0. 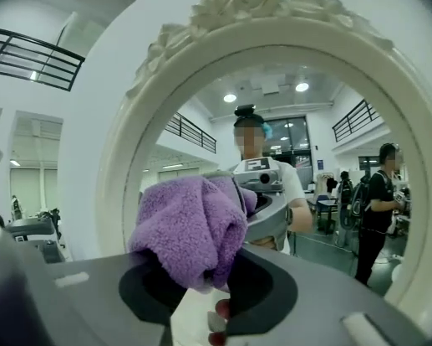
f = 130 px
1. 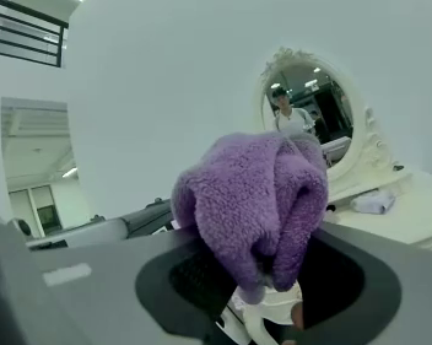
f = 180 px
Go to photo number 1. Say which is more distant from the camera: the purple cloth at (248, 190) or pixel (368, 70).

Pixel (368, 70)

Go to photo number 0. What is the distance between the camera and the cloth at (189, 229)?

6.9 centimetres

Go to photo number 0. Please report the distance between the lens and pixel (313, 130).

499.4 centimetres

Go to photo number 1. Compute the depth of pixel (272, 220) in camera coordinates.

7.5 centimetres

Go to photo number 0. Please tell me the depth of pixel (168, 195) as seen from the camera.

8.7 centimetres

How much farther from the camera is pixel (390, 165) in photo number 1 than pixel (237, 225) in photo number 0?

56.2 centimetres

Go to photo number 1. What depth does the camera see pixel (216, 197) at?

7.8 centimetres

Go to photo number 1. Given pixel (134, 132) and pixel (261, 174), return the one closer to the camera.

Pixel (261, 174)

